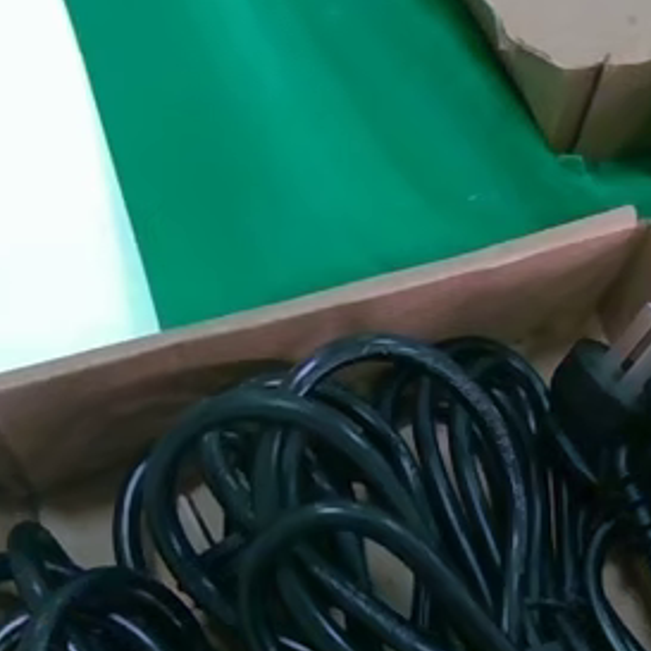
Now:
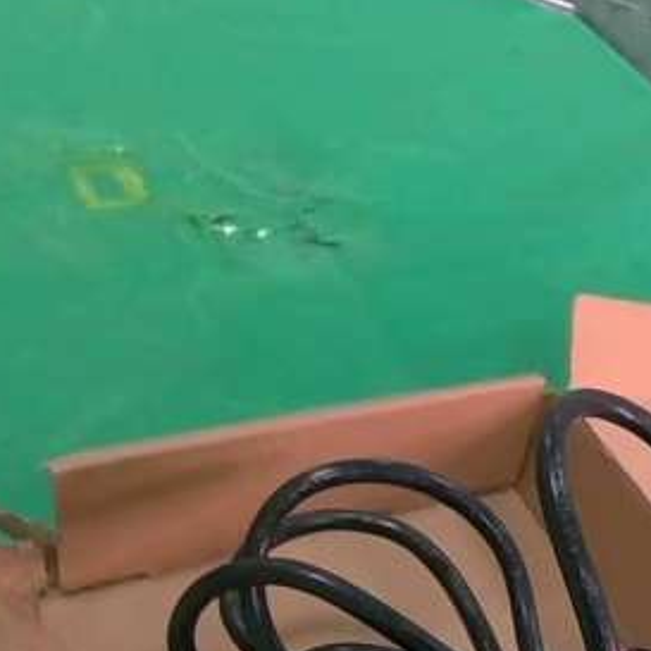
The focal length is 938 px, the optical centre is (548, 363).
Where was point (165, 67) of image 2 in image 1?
out of view
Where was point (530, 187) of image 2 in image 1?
out of view
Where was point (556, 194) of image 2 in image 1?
out of view
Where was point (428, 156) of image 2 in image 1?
out of view
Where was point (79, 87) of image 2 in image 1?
out of view
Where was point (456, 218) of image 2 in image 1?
out of view
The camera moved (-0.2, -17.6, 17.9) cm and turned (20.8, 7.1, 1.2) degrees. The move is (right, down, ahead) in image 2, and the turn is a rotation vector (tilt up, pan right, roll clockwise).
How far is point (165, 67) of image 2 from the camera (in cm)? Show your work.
In image 1: out of view, so can't triangulate
Depth: about 55.0 cm
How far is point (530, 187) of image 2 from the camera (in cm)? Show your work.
In image 1: out of view, so can't triangulate
Depth: about 57.2 cm
